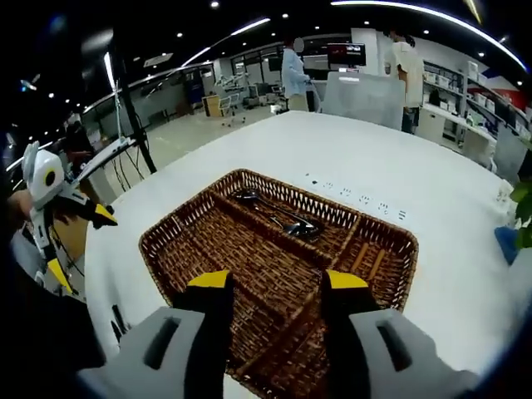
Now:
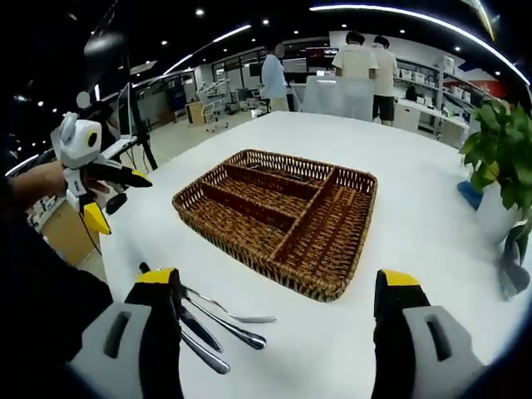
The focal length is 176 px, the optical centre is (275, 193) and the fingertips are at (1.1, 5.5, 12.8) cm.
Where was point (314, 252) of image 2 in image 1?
[307, 351]
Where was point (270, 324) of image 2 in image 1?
out of view
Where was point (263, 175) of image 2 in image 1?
[255, 221]
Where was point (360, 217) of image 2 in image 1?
[385, 298]
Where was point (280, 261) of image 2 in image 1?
[262, 363]
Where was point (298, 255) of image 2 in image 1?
[284, 353]
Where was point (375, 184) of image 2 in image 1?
[413, 245]
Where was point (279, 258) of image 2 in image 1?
[261, 361]
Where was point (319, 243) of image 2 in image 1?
[317, 338]
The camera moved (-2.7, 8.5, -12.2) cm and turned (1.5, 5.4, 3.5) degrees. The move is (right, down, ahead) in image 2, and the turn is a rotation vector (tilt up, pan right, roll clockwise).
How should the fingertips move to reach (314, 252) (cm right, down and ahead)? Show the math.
Same point in image 1: (307, 351)
Lens distortion: too large to triangulate
Depth ~ 25.0 cm
Right of the camera ~ 5.9 cm
Down from the camera ~ 8.8 cm
Offset = (right, down, depth) - fingertips = (5.9, 8.8, 25.0) - (1.1, 5.5, 12.8) = (4.8, 3.3, 12.2) cm
If I closed now, would that point be between the fingertips? no
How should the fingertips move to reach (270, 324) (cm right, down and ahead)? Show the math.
Same point in image 1: out of view, so can't triangulate
Depth ~ 17.4 cm
Right of the camera ~ -0.6 cm
Down from the camera ~ 16.3 cm
Offset = (right, down, depth) - fingertips = (-0.6, 16.3, 17.4) - (1.1, 5.5, 12.8) = (-1.7, 10.8, 4.6) cm
If I closed now, would that point be between the fingertips? no
